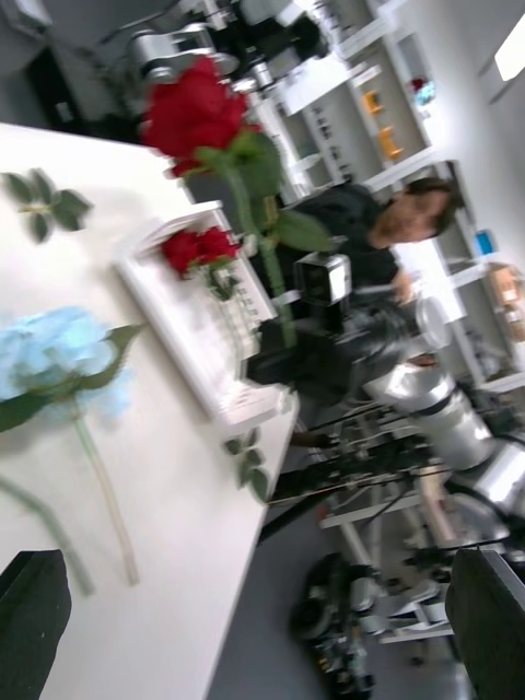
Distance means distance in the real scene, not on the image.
The direct distance between the point at (326, 599) and the point at (91, 199) works out to 2.18m.
The direct distance between the point at (35, 95) and the point at (241, 544) works out to 2.24m.
The direct distance between the point at (338, 651) and the point at (326, 133) works out to 4.39m.
The depth at the point at (326, 599) is 2.14m.
From the camera's viewpoint, the closer of the point at (326, 133) and the point at (35, 95) is the point at (35, 95).
From the viewpoint of this photo, the point at (338, 651) is 2.05m away.
The point at (265, 488) appears at a camera distance of 0.79m.
